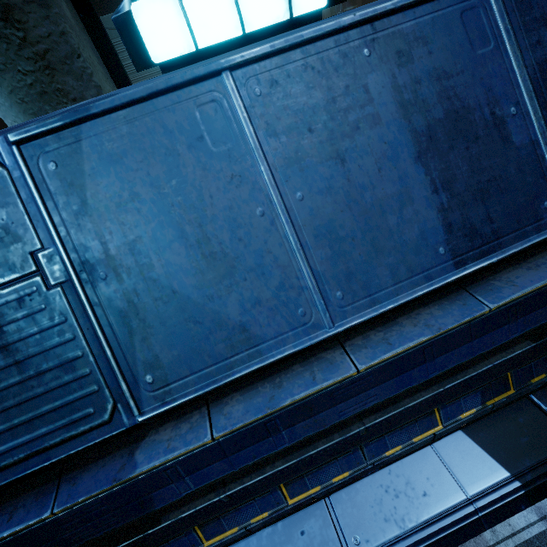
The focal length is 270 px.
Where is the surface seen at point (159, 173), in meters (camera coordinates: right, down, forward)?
(-0.34, -0.30, 0.83)

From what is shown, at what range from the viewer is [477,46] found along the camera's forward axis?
3.01 feet

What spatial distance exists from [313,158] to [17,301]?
981 mm

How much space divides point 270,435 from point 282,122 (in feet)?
3.71

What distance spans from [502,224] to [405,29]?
0.72m

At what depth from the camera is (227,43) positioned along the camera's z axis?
1.59 meters

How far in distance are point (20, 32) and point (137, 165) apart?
1.94 m

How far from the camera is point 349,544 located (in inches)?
60.5

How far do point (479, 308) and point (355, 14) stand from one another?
105 centimetres

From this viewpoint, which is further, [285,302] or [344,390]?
[344,390]

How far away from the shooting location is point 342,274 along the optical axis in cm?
89

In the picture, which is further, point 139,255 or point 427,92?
point 427,92

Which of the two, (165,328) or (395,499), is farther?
(395,499)

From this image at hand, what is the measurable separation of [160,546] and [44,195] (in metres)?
1.80

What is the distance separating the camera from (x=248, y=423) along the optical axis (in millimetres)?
852

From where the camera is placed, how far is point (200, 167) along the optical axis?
2.75 ft

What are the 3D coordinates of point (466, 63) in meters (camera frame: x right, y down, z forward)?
(0.65, -0.70, 0.92)

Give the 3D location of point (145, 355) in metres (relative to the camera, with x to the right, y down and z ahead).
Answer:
(-0.39, 0.25, 0.83)

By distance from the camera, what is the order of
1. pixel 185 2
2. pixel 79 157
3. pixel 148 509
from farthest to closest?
pixel 185 2 → pixel 148 509 → pixel 79 157

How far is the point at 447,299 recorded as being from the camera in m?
0.99

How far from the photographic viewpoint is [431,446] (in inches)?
69.5

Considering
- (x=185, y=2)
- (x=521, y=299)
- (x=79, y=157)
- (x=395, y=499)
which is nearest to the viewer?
(x=79, y=157)

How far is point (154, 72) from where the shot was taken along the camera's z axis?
879cm
